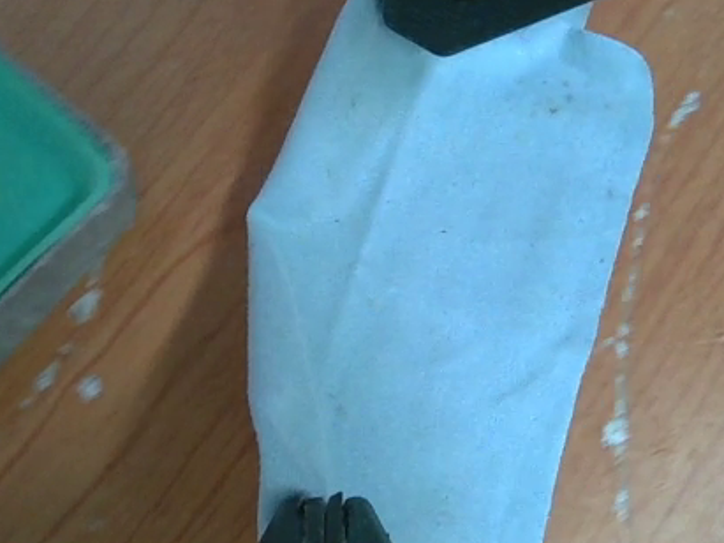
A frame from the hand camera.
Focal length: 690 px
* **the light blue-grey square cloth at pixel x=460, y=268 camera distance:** 14.0 cm.
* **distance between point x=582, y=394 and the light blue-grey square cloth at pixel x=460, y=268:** 3.5 cm.
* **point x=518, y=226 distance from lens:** 14.3 cm.
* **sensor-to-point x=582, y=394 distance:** 14.0 cm.
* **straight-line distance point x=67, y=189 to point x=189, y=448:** 5.9 cm.
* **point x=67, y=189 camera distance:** 13.9 cm.
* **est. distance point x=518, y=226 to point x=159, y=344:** 7.7 cm.
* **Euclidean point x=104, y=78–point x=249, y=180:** 4.0 cm.
